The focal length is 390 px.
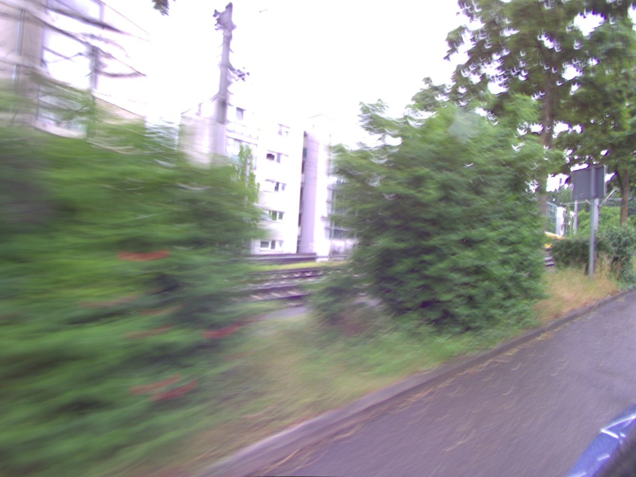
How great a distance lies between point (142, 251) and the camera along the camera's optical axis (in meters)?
2.79

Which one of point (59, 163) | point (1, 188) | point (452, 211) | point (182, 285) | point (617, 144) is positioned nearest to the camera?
point (1, 188)

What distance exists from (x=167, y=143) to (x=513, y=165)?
5.15 m

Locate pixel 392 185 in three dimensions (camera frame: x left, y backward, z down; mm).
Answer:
(-884, -4761, -607)

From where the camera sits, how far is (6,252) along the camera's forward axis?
220 cm

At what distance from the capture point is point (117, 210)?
261 centimetres

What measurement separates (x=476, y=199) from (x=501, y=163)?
0.98 m

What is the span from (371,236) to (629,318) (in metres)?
5.54

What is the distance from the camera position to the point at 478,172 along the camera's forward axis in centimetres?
520

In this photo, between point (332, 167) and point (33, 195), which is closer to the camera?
point (33, 195)

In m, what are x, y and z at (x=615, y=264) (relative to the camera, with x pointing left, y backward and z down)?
(-9.16, -12.69, 0.76)

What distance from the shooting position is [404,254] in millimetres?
5413

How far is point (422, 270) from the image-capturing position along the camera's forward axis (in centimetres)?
519

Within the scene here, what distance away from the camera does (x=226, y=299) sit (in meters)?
9.43

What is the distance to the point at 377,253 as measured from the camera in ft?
17.6

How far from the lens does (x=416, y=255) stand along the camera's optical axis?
5.15 m

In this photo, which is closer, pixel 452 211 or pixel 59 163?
pixel 59 163

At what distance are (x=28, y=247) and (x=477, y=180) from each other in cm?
515

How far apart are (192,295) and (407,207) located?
6103 millimetres

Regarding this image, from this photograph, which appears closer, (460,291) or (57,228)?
(57,228)

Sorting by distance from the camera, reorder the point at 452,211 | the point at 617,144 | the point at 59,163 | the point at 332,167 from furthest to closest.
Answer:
the point at 617,144, the point at 332,167, the point at 452,211, the point at 59,163

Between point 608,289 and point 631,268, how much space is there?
3.24m

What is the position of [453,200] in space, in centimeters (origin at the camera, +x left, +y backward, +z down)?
(-165, -493, -45)
